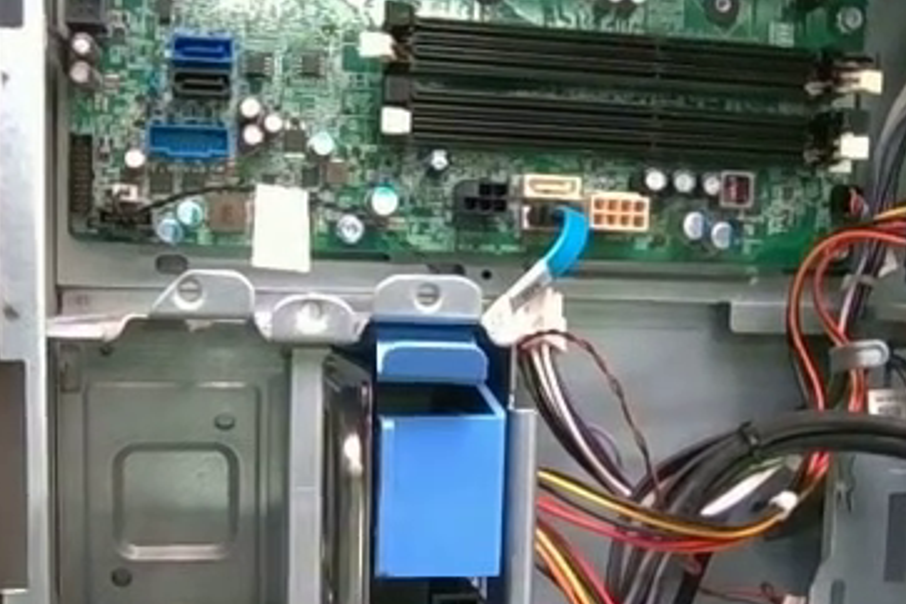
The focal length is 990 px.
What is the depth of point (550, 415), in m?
0.301
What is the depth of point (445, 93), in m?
0.291
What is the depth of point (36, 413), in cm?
13.8
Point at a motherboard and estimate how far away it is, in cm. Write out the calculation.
Position in the image: (423, 3)
Opposite edges: (63, 22), (864, 22)
Apparent size = 864 - 63 = 801 px
Physical size ≈ 24.7 cm
Depth = focal length × physical size / apparent size = 990 × 24.7 / 801 = 30.5 cm
